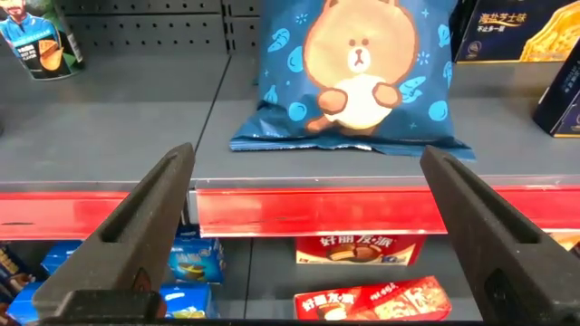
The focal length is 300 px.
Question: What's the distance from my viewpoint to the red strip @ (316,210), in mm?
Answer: It's roughly 228 mm from the lens.

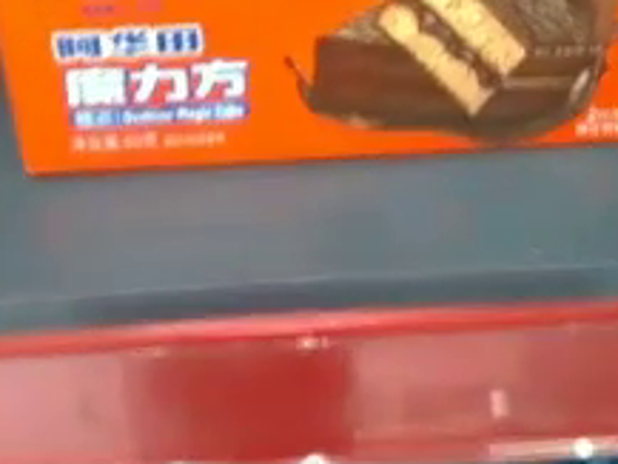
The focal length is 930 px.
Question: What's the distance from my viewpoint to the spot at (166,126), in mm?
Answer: It's roughly 237 mm from the lens.

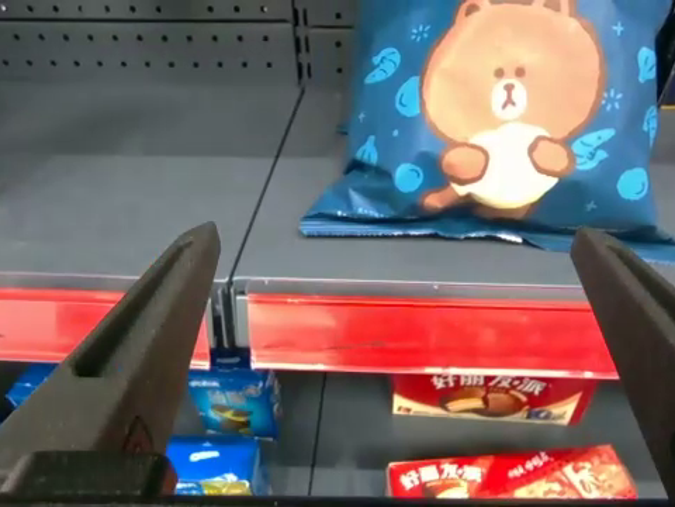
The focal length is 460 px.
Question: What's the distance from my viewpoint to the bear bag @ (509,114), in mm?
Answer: It's roughly 208 mm from the lens.

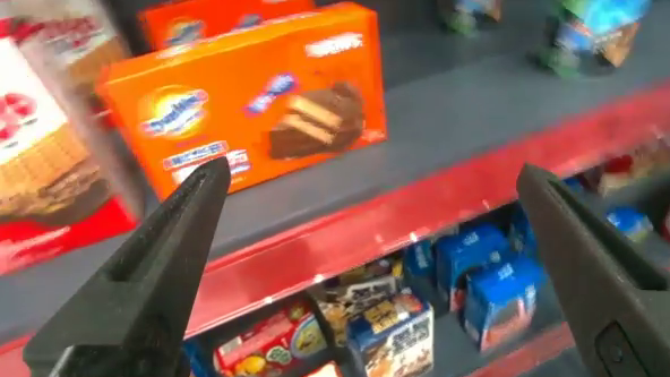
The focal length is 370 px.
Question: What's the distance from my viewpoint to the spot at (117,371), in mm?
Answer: It's roughly 67 mm from the lens.

